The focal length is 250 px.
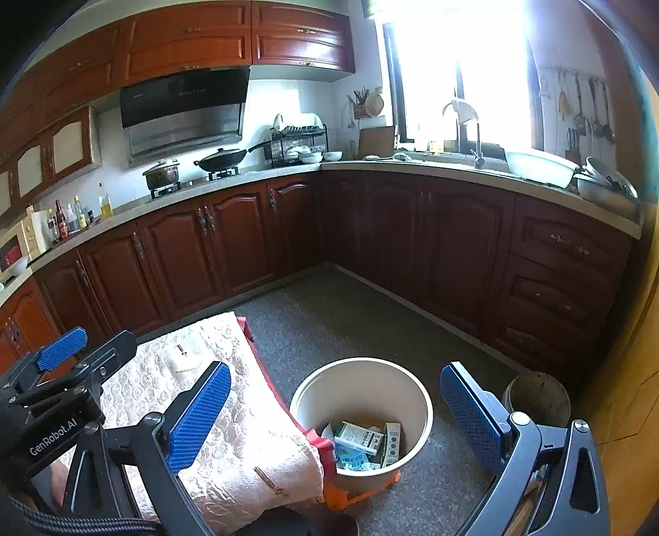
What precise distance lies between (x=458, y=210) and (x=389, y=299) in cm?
74.7

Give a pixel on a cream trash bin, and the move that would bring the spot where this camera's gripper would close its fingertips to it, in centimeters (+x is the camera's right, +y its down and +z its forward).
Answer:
(363, 379), offset (7.3, 16.1, 43.0)

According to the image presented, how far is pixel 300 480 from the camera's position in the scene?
0.786 ft

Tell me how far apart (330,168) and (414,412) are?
1488 mm

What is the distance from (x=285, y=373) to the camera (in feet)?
3.663

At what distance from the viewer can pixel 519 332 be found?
2.844ft

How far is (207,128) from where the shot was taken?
4.648 feet

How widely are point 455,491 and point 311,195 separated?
1.785m

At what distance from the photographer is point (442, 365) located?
3.491 ft

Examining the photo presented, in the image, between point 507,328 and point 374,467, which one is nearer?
point 374,467

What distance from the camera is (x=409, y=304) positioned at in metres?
1.433

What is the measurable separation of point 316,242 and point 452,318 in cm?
108.0

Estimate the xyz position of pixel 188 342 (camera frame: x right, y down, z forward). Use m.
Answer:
(-0.324, 0.112, 0.507)

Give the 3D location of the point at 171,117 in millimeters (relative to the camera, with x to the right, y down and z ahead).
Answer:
(-1095, -1206, 1178)

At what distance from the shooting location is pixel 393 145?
1635 mm

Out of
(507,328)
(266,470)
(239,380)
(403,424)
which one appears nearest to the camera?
(266,470)

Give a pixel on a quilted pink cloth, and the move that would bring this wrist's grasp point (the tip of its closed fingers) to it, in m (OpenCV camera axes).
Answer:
[231,420], offset (-0.151, 0.155, 0.199)

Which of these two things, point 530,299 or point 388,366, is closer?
point 388,366

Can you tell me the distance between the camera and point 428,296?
1.283 m
